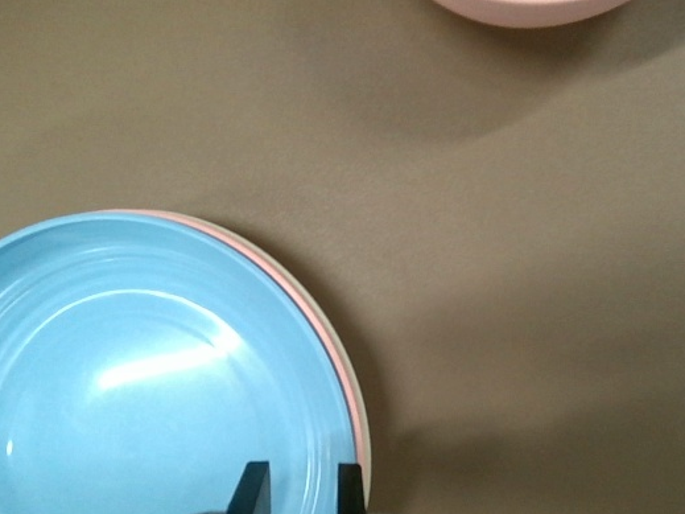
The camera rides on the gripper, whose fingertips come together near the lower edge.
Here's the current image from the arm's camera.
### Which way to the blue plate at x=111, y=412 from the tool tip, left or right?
left

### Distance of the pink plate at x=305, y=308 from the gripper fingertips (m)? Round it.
0.06 metres

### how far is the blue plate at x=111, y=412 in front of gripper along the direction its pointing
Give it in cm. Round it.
6 centimetres

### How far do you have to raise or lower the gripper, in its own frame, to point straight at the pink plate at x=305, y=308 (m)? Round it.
0.06 metres up

